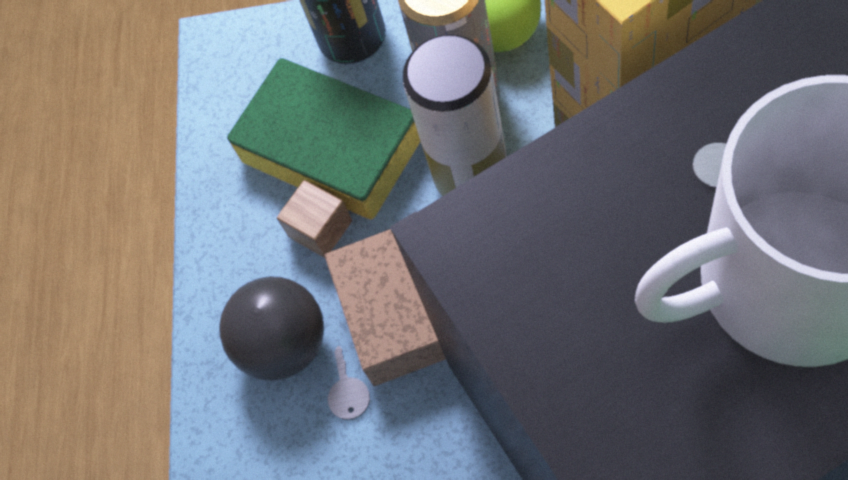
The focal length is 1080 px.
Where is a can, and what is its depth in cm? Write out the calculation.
Position in the image: (454, 108)
Opposite edges: (415, 123), (496, 98)
Span in pixels = √((496 − 415)² + (123 − 98)²) = 85 px
Physical span ≈ 5.1 cm
Depth = focal length × physical span ÷ span in pixels = 1080 × 5.1 ÷ 85 = 64.8 cm
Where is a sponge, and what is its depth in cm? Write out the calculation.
Position in the image: (325, 136)
Opposite edges: (250, 101), (402, 170)
Span in pixels = √((402 − 250)² + (170 − 101)²) = 167 px
Physical span ≈ 11.9 cm
Depth = focal length × physical span ÷ span in pixels = 1080 × 11.9 ÷ 167 = 77.0 cm
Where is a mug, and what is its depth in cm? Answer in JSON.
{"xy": [790, 216], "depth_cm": 47.0}
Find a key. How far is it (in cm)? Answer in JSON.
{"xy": [347, 393], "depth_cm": 69.5}
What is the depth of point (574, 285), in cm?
47.6
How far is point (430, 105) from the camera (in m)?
0.62
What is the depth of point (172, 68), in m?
2.00
